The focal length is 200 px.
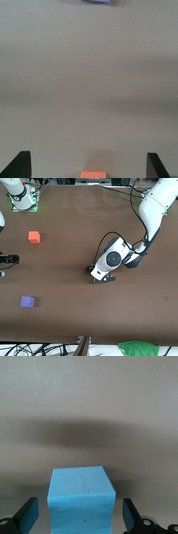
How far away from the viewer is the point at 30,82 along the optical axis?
43.4 cm

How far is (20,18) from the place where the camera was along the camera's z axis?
1.291 feet

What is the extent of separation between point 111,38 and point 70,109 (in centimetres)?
17.7

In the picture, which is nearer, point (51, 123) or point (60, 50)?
point (60, 50)

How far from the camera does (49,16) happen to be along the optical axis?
387 mm

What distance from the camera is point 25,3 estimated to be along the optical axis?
0.384 m

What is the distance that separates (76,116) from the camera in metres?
0.450

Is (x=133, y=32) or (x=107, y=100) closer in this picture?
(x=133, y=32)

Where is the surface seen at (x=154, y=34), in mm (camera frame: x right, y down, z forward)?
(130, -107, 376)

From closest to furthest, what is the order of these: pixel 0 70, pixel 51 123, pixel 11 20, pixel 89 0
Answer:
pixel 89 0 < pixel 11 20 < pixel 0 70 < pixel 51 123

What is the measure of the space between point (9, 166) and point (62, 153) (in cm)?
37.0

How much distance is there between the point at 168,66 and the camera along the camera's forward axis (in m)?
0.393

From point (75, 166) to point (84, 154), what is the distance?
0.042 meters

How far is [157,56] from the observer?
388mm

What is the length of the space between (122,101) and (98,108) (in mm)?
53

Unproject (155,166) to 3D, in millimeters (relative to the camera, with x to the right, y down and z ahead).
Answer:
(42, 49, 122)

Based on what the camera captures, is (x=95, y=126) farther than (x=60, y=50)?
Yes

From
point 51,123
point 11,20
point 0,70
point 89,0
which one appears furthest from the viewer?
point 51,123

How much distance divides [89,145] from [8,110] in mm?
201

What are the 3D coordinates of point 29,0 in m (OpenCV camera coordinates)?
(-0.113, -0.170, 0.380)

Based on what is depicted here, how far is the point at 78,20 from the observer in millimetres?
383

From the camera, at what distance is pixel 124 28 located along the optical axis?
0.378m

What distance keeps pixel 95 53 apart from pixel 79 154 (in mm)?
247
